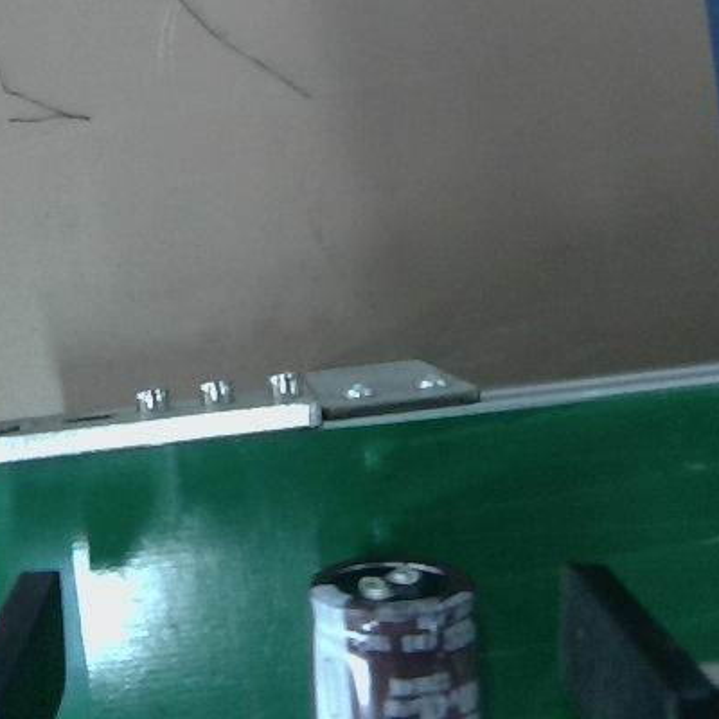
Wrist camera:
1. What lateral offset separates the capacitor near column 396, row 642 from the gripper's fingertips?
Roughly 0.7 in to the right for the capacitor near column 396, row 642.
